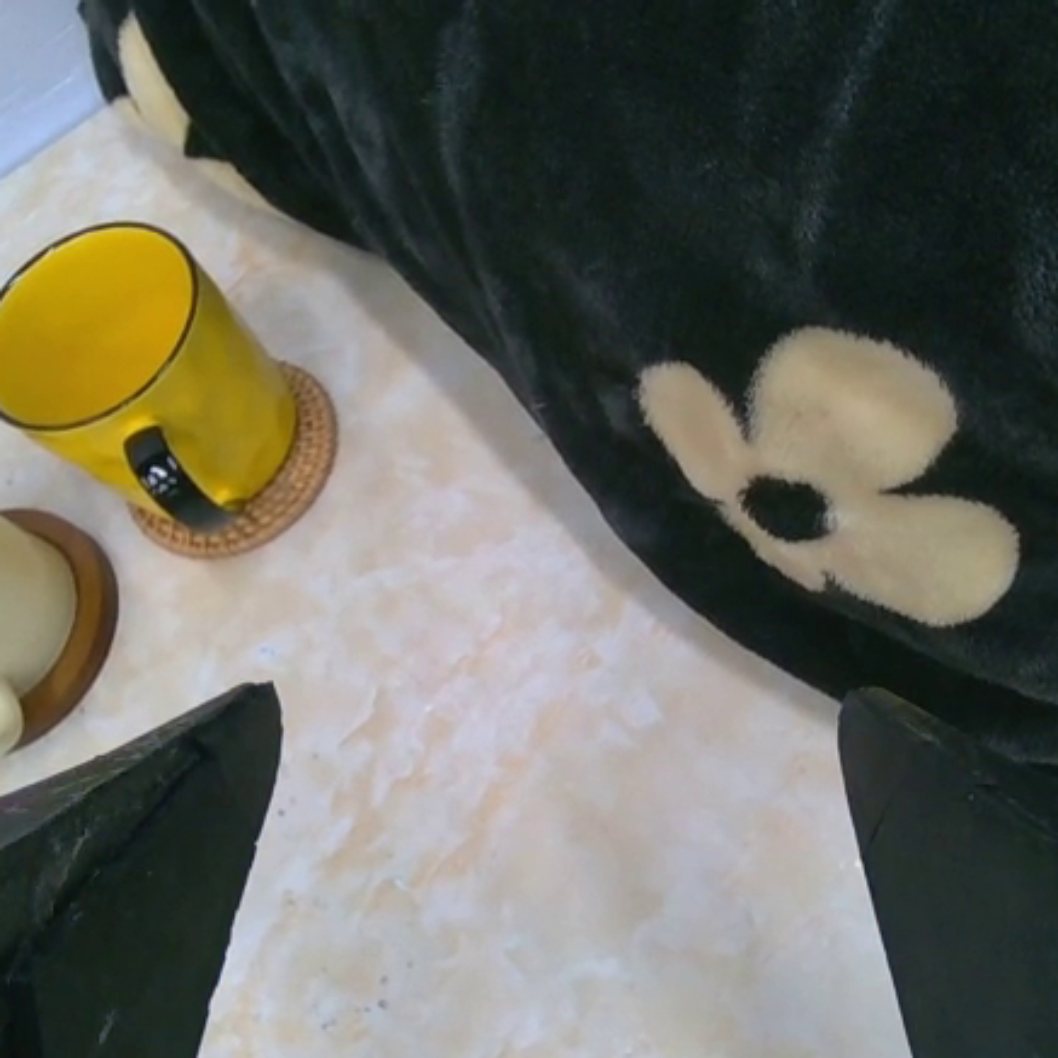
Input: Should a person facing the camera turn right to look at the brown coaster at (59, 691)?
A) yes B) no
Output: A
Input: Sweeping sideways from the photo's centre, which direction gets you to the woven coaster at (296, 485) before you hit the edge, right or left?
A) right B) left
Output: B
